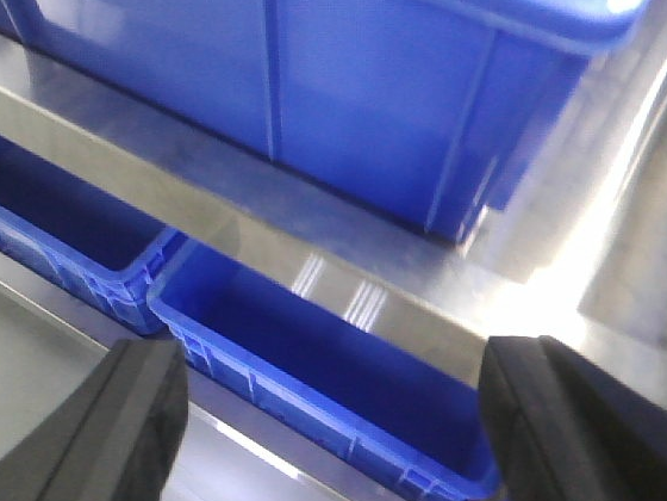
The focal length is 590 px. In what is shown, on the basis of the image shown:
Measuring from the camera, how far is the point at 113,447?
0.282 ft

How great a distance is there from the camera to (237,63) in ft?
0.997

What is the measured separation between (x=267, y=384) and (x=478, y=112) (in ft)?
1.562

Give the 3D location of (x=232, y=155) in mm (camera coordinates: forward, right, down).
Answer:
(338, -58, -55)

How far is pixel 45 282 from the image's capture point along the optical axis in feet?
2.774

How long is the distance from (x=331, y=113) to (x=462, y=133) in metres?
0.070

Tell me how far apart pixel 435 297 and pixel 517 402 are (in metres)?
0.197

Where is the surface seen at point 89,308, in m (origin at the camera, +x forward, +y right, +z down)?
(0.828, -0.337, 0.080)

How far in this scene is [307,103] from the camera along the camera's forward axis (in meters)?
0.299

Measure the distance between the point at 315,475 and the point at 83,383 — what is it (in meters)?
0.673

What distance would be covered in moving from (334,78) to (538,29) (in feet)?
0.343

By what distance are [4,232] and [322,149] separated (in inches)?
24.53

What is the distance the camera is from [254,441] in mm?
748

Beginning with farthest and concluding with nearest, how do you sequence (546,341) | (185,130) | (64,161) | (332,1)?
(64,161), (185,130), (332,1), (546,341)

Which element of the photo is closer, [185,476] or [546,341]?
[546,341]

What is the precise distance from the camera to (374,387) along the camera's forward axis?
0.781 metres

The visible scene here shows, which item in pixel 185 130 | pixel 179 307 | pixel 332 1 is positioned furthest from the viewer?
pixel 179 307

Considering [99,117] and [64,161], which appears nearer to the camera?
[99,117]

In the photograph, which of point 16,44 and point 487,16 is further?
point 16,44

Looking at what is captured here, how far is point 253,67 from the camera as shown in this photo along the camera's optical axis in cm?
29.9

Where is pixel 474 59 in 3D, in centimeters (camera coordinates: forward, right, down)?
(23.1, 5.6, -7.6)

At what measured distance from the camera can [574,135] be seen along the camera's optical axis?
39.5 cm

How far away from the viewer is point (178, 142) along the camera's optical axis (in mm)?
343
